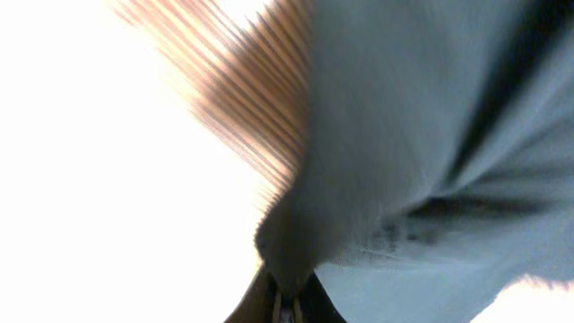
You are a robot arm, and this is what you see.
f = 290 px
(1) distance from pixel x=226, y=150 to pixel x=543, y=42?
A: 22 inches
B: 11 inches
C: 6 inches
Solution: C
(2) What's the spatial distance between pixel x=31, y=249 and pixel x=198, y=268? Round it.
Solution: 3 inches.
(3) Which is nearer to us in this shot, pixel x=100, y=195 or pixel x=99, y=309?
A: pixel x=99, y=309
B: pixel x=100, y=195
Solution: B
